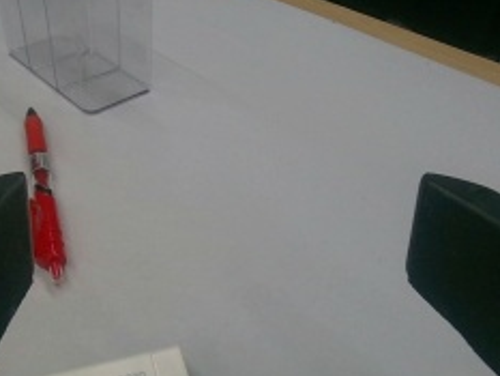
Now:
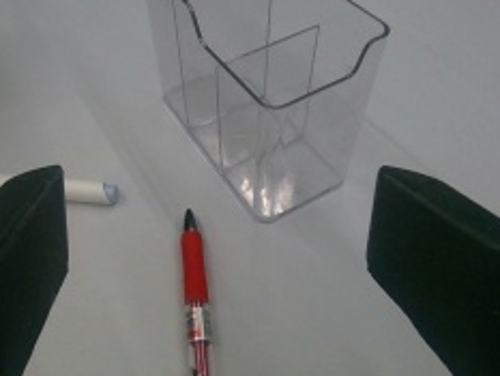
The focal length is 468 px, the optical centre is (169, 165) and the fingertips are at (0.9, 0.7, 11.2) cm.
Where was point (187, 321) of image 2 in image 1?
[31, 163]
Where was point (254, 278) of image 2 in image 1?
[84, 143]
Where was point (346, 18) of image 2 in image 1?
out of view
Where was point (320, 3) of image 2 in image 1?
out of view
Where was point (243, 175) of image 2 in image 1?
[74, 88]
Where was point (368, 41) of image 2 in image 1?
out of view
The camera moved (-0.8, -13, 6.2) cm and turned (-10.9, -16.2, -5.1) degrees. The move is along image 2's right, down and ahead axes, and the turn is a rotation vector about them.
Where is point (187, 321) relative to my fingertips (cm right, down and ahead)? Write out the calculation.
Match in image 1: (31, 163)
Lens distortion: small
With the camera's turn undone = (31, 163) rotated by (10.9, 16.2, 5.1) degrees = (171, 68)
Shift in y = 68 - 321 = -253 px
Pixels from centre = 68 - 165 = -97 px
Depth = (focal length * move down - pixels from centre * move ahead) / shift = (468 * (-13) - (-97) * 6.2) / (-253) = (-6084 - (-601.4)) / (-253) = -5482.6 / (-253) = 21.7 cm
Right of the camera = (x - centre x) * depth / focal length = (187 - 169) * 21.7 / 468 = 0.8 cm
Down from the camera = (y - centre y) * depth / focal length = (321 - 165) * 21.7 / 468 = 7.2 cm
From the fingertips = (right, down, depth) - fingertips = (0.8, 7.2, 21.7) - (0.9, 0.7, 11.2) = (-0.1, 6.5, 10.5) cm
Would closing now pinch that exact spot? no
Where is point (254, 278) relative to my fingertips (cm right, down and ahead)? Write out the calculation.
Match in image 1: (84, 143)
Lens distortion: small
With the camera's turn undone = (84, 143) rotated by (10.9, 16.2, 5.1) degrees = (224, 50)
Shift in y = 50 - 278 = -228 px
Pixels from centre = 50 - 165 = -115 px
Depth = (focal length * move down - pixels from centre * move ahead) / shift = (468 * (-13) - (-115) * 6.2) / (-228) = (-6084 - (-713)) / (-228) = -5371 / (-228) = 23.6 cm
Right of the camera = (x - centre x) * depth / focal length = (254 - 169) * 23.6 / 468 = 4.3 cm
Down from the camera = (y - centre y) * depth / focal length = (278 - 165) * 23.6 / 468 = 5.7 cm
From the fingertips = (right, down, depth) - fingertips = (4.3, 5.7, 23.6) - (0.9, 0.7, 11.2) = (3.4, 5.0, 12.4) cm
Would closing now pinch that exact spot? no
